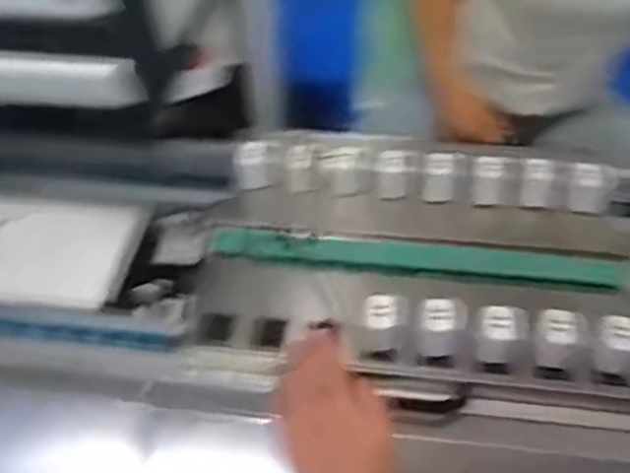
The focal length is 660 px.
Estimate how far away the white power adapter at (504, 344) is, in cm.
68.0
